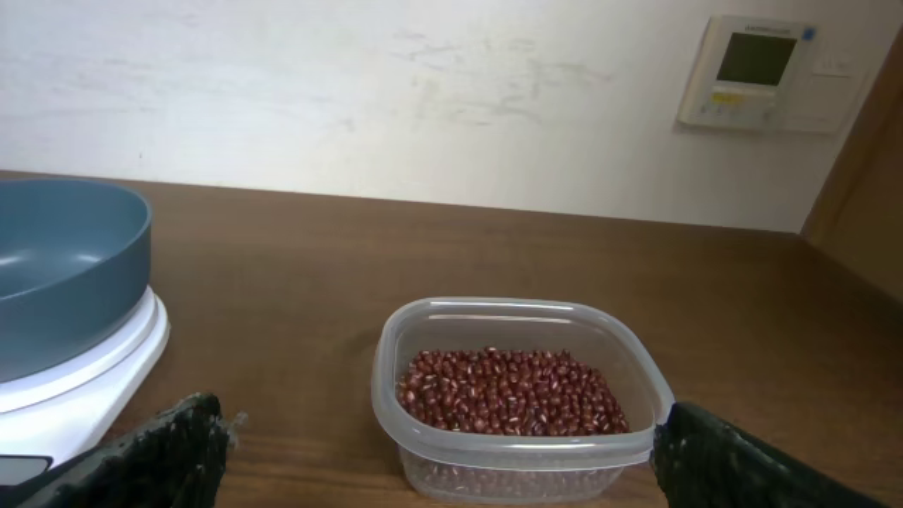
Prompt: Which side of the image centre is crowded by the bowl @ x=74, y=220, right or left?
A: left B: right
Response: A

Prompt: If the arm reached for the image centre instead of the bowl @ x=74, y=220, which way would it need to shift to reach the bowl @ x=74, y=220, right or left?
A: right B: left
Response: B

